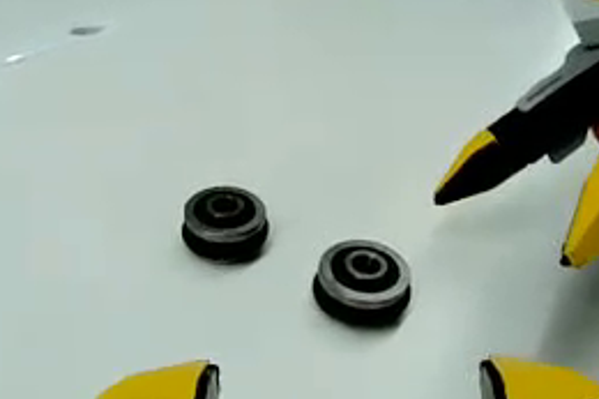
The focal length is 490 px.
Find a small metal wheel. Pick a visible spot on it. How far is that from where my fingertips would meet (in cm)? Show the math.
Where the fingertips would meet: at (357, 366), depth ≈ 11.6 cm
Small metal wheel: at (362, 282), depth ≈ 20.3 cm
Ahead = object depth − fingertip depth = 20.3 − 11.6 = 8.7 cm
Right of the fingertips ≈ 0.5 cm
Down from the fingertips ≈ 0.4 cm
Total distance = √(ahead² + right² + down²) = √(8.7² + 0.5² + 0.4²) = 8.7 cm
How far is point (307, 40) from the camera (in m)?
0.567
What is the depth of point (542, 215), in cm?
30.1
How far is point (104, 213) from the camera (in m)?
0.243
